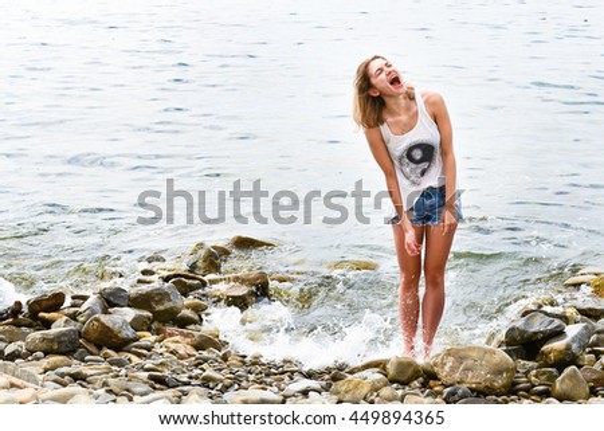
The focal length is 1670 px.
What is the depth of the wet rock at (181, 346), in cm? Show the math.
Edge pixels: (168, 337), (189, 358)
True span ≈ 23.1 cm
Apparent span = √((189 − 168)² + (358 − 337)²) = 30 px
Depth = focal length × true span ÷ apparent span = 1670 × 23.1 ÷ 30 = 1285.9 cm
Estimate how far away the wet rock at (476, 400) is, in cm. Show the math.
Edge pixels: (457, 402), (491, 402)
True span ≈ 22.1 cm
Apparent span = 491 − 457 = 34 px
Depth = focal length × true span ÷ apparent span = 1670 × 22.1 ÷ 34 = 1085.5 cm
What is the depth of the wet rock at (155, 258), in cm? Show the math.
Edge pixels: (143, 260), (165, 258)
True span ≈ 23.4 cm
Apparent span = √((165 − 143)² + (260 − 258)²) = 22 px
Depth = focal length × true span ÷ apparent span = 1670 × 23.4 ÷ 22 = 1776.3 cm
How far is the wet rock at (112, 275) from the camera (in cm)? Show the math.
Edge pixels: (97, 277), (122, 271)
True span ≈ 26.5 cm
Apparent span = √((122 − 97)² + (277 − 271)²) = 26 px
Depth = focal length × true span ÷ apparent span = 1670 × 26.5 ÷ 26 = 1702.1 cm
